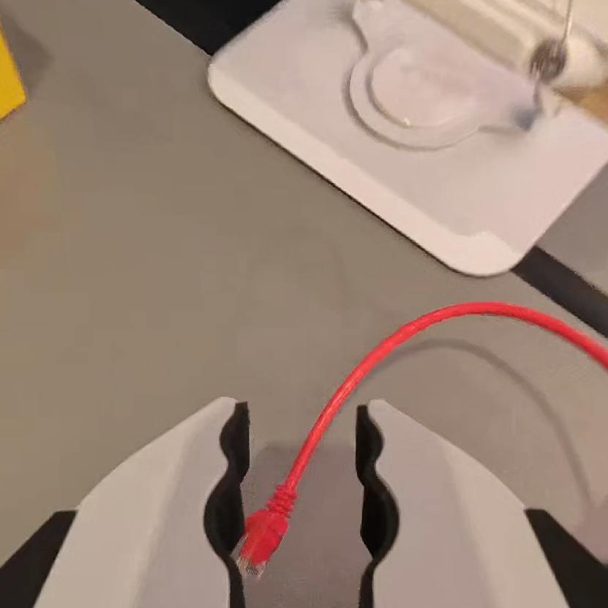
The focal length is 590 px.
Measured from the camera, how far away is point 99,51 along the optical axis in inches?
16.65

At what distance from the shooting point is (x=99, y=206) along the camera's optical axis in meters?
0.361

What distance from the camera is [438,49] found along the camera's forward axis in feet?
1.355

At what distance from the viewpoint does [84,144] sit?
1.259ft

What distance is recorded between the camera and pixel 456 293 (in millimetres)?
334

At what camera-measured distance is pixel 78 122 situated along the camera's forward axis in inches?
15.45

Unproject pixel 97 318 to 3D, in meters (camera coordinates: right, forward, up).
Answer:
(-0.110, 0.323, -0.013)

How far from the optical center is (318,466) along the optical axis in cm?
28.1

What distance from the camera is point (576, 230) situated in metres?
0.355

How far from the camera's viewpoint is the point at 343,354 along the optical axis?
1.029 feet

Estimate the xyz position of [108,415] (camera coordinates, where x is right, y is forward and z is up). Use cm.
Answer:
(-9.9, 29.4, -6.0)
